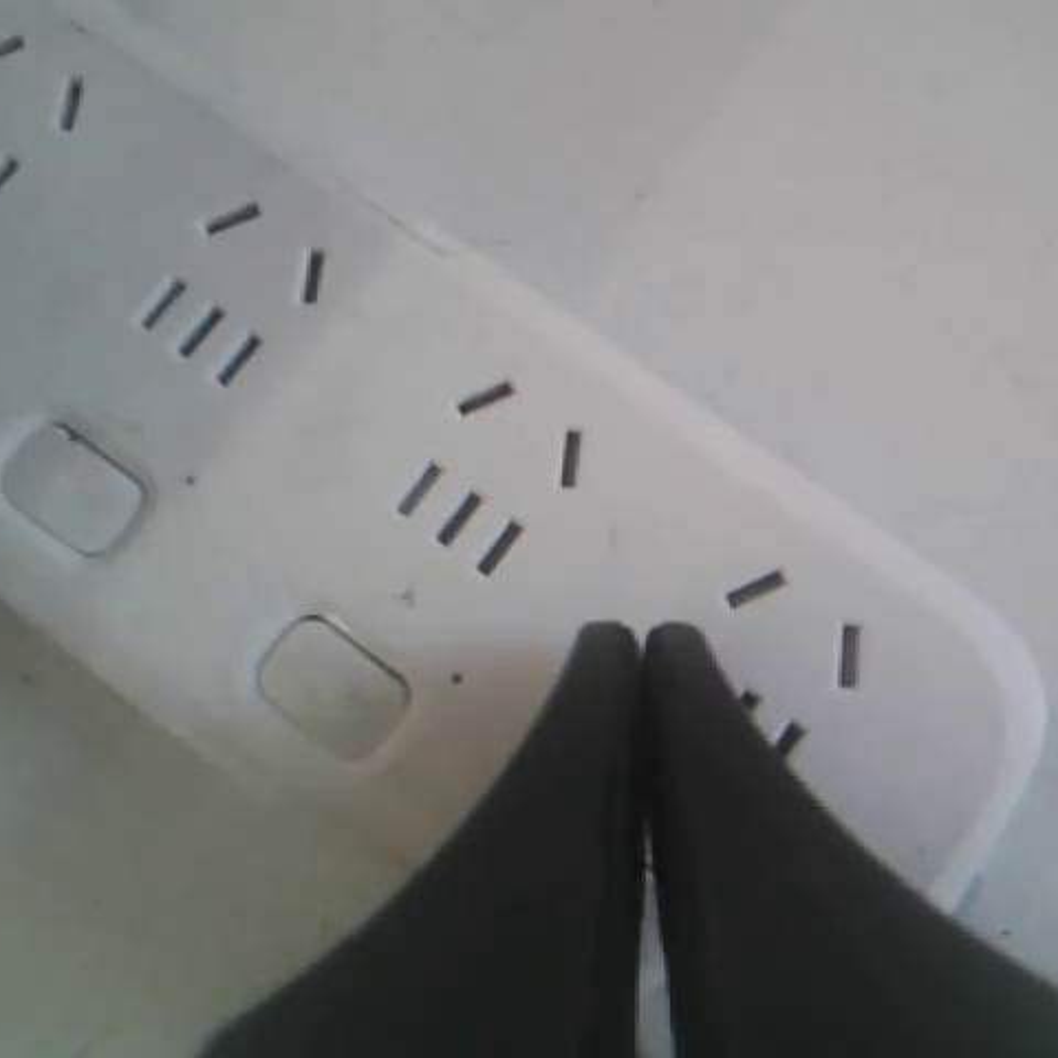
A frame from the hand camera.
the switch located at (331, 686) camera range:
5.3 in
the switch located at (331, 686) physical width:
0.5 in
